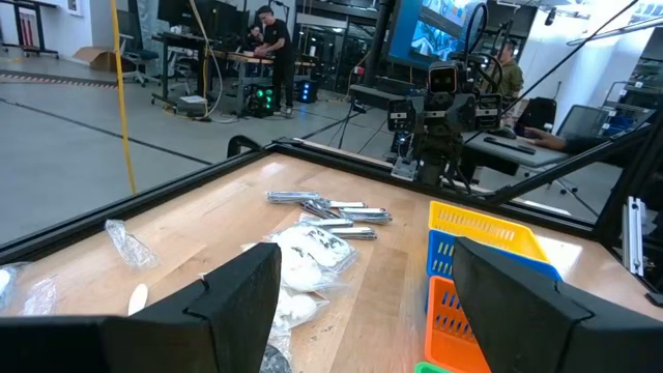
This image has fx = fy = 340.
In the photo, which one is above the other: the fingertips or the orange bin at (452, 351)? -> In the photo, the fingertips are above the orange bin at (452, 351).
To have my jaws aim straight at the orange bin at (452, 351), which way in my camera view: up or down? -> Move the hand down.
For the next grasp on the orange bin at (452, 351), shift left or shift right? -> Going by the photo, right.
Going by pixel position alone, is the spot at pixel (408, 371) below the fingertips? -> Yes.
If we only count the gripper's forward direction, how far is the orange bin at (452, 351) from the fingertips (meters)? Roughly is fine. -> I'd say 0.16 m.
